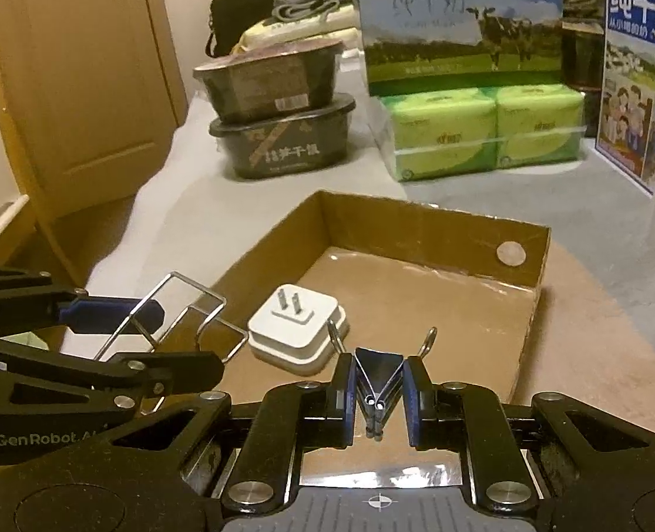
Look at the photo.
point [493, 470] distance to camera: 0.061m
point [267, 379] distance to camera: 0.320m
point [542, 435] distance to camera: 0.075m
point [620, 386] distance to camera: 0.253m
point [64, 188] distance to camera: 1.800m
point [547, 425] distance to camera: 0.073m
